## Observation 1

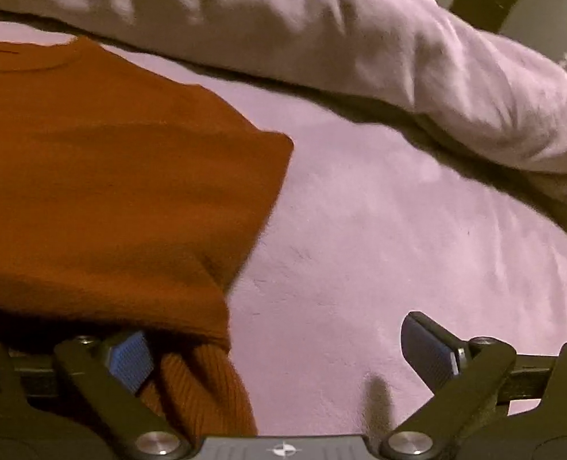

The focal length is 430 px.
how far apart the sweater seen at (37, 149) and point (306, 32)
Approx. 0.279 metres.
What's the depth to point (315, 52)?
Approx. 0.375 metres.
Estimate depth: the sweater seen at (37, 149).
Approx. 0.161 metres.
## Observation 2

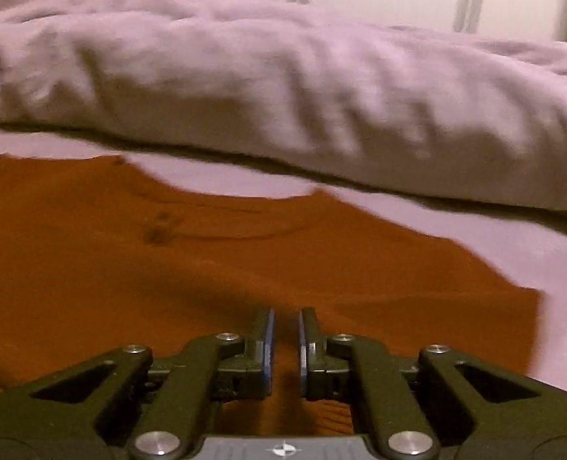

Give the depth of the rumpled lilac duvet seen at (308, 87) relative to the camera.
Approx. 0.368 metres.
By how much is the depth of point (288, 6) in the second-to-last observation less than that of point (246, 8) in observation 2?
0.280 metres.
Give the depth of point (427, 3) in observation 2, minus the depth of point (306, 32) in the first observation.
1.380 metres.
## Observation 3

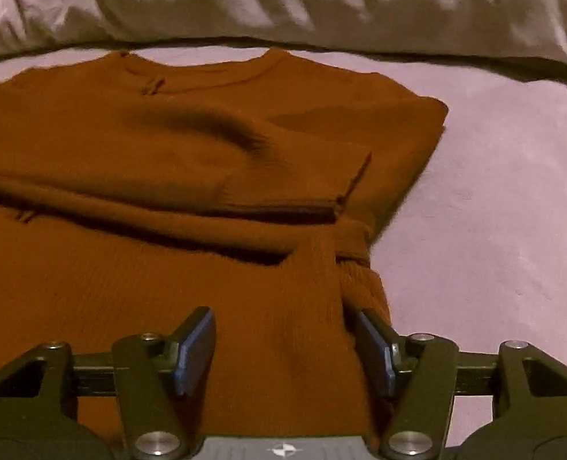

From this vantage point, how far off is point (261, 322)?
Approx. 0.163 metres.
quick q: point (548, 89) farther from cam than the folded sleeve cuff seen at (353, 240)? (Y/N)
Y.
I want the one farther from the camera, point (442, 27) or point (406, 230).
Point (442, 27).
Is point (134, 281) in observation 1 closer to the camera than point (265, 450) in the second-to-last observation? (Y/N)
N.
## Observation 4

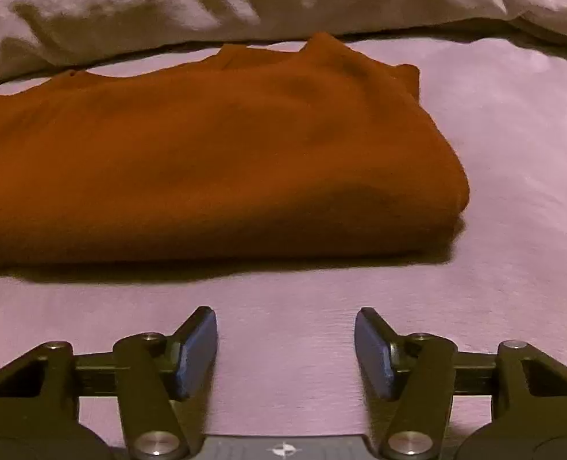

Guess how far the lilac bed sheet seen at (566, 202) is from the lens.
Approx. 0.210 metres.
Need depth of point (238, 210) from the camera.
Approx. 0.185 metres.
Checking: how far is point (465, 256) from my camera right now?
Approx. 0.189 metres.
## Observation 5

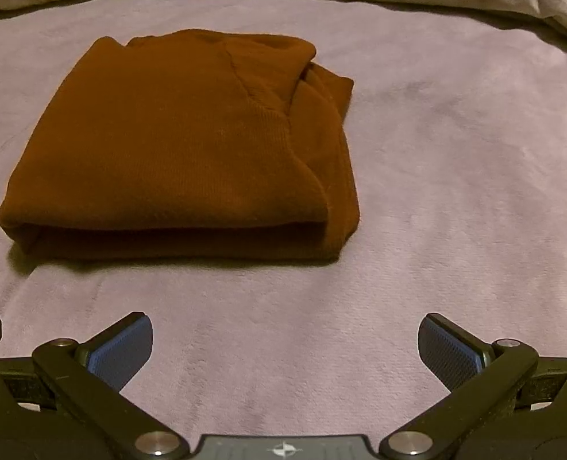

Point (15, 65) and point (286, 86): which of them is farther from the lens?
Point (15, 65).
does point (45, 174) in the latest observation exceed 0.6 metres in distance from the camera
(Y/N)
N.
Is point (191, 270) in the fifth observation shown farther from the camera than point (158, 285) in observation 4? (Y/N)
Y.
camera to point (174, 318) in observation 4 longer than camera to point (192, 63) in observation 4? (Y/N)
N.
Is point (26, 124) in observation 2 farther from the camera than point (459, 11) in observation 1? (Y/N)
N.
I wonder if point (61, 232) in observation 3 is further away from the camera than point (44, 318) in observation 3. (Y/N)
Y.
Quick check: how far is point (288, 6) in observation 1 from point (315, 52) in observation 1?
Approx. 0.051 metres.
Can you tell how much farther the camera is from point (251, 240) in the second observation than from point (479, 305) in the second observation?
Approx. 0.063 metres.
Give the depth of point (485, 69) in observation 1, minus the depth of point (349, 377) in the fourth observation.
0.239 metres.
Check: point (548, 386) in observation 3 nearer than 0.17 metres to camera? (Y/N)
Y.
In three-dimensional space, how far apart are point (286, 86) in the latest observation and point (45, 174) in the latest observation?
Approx. 0.181 metres.
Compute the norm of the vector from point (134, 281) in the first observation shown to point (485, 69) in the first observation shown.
Approx. 0.410 metres.
